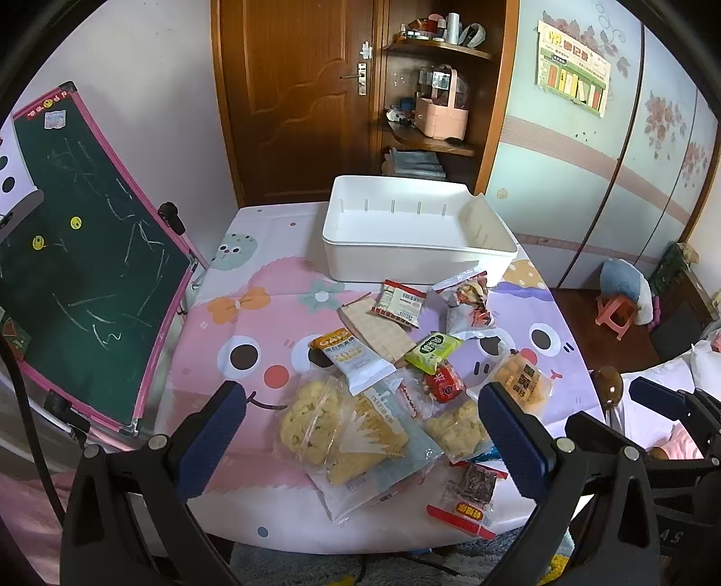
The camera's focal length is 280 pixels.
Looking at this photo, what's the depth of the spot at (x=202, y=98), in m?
0.929

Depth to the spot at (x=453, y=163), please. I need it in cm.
111.0

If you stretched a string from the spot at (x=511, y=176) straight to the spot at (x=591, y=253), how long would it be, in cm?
83.0

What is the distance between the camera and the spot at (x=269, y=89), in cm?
110.0

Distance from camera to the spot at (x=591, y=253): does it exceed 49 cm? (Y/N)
Y

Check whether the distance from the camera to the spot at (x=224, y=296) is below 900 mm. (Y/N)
Y

